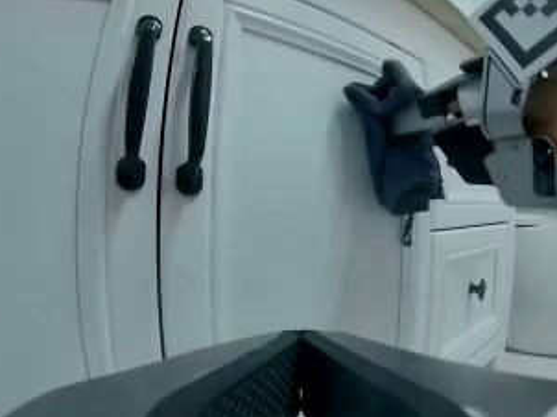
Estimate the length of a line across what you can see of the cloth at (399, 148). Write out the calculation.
Real size ≈ 13.7 cm
Edges: (378, 78), (419, 210)
Apparent size = √((419 − 378)² + (210 − 78)²) = 138 px
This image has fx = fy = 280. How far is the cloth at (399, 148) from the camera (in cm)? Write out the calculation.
Depth = focal length × real size / apparent size = 280 × 13.7 / 138 = 27.8 cm
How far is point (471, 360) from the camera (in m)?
0.39
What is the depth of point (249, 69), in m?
0.20
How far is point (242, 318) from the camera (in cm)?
19.2
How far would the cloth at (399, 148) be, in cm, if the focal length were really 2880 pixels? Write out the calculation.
Depth = focal length × real size / apparent size = 2880 × 13.7 / 138 = 285.9 cm
